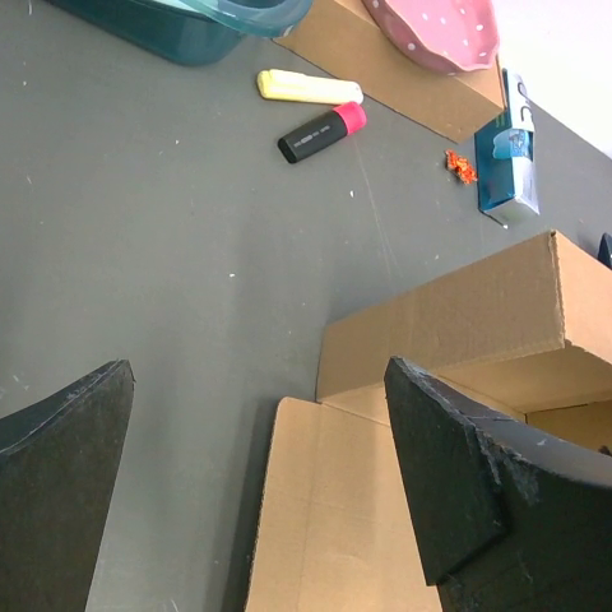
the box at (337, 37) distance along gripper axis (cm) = 39.2
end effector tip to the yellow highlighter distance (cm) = 33.8
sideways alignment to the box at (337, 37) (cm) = 7.0 to the right
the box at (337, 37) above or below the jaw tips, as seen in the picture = above
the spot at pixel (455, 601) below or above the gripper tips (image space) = below
